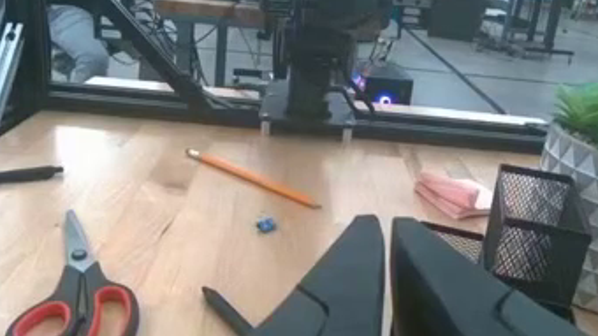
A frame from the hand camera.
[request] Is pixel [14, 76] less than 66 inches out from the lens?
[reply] yes
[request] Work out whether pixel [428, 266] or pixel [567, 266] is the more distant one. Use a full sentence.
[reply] Of pixel [428, 266] and pixel [567, 266], the one sitting further away is pixel [567, 266].
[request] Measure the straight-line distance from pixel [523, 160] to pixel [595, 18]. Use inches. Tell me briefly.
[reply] Straight-line distance, pixel [523, 160] to pixel [595, 18]: 185.7 inches.
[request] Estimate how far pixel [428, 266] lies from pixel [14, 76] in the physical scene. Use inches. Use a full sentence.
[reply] The distance separating pixel [14, 76] and pixel [428, 266] is roughly 29.6 inches.
